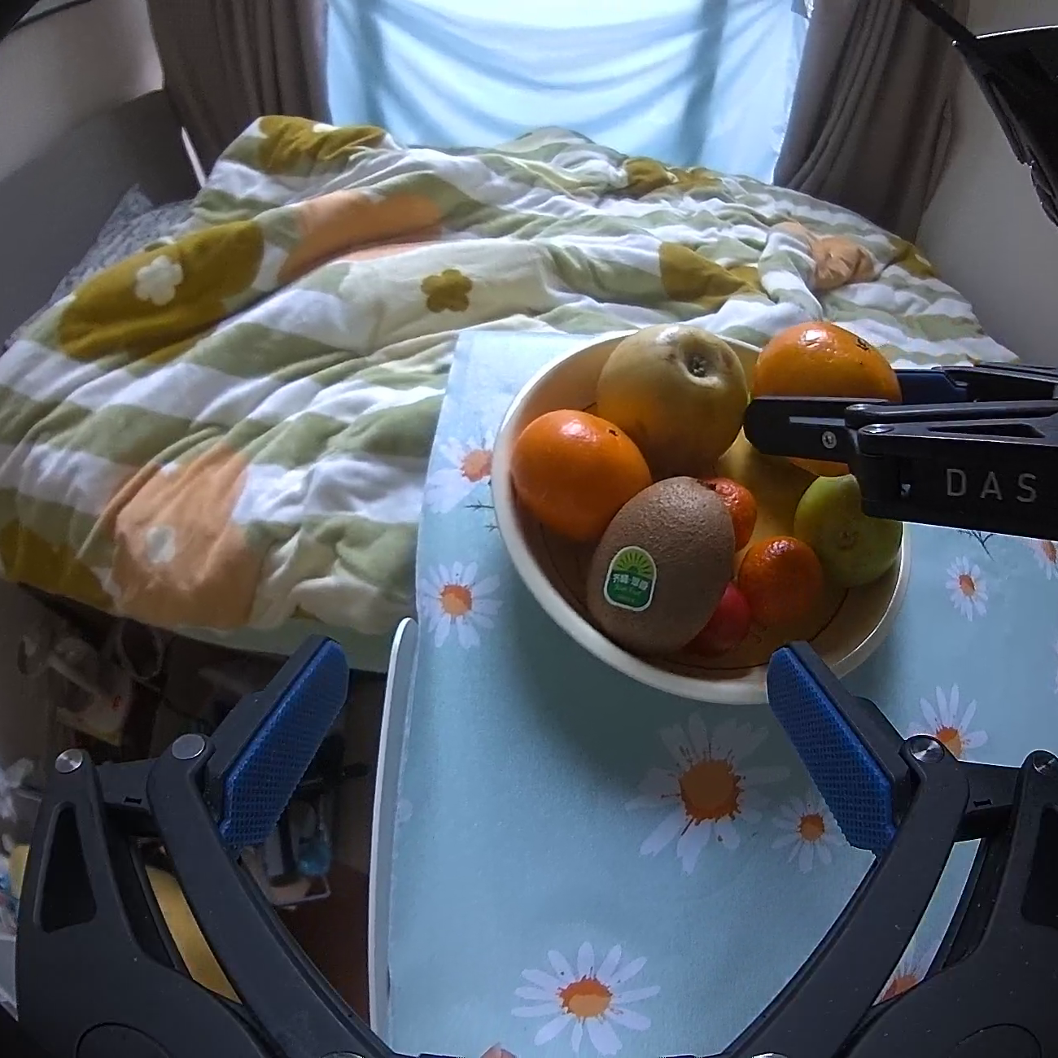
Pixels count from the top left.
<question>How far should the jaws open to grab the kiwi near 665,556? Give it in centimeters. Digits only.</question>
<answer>5</answer>
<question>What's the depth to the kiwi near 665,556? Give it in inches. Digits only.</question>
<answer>6</answer>
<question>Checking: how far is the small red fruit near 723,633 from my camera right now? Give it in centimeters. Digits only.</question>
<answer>18</answer>
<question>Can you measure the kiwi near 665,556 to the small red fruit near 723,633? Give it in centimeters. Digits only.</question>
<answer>4</answer>
